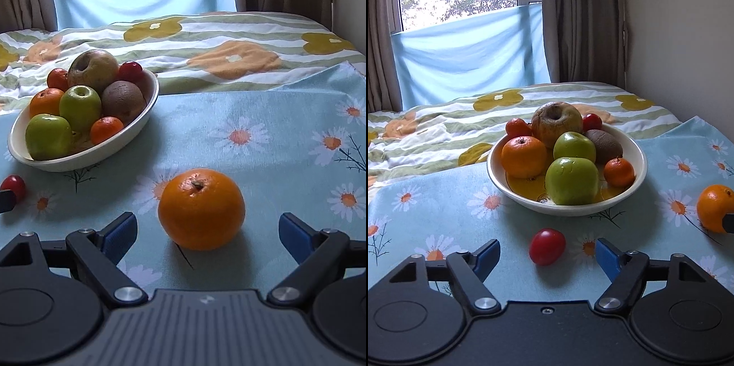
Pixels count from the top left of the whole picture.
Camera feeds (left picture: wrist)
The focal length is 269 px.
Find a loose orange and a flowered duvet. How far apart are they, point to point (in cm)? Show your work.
Loose orange: at (201, 214), depth ~ 16.3 cm
Flowered duvet: at (203, 36), depth ~ 94.0 cm
Offset in the image plane ~ 47.2 cm
Depth offset = 94.0 - 16.3 = 77.7 cm
Straight-line distance = sqrt(offset in the image plane**2 + depth offset**2) = sqrt(47.2**2 + 77.7**2) = 90.9 cm
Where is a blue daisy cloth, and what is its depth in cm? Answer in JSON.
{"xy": [275, 133], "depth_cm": 27.2}
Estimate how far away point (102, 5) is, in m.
1.36
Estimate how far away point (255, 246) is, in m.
0.19
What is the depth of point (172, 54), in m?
0.86
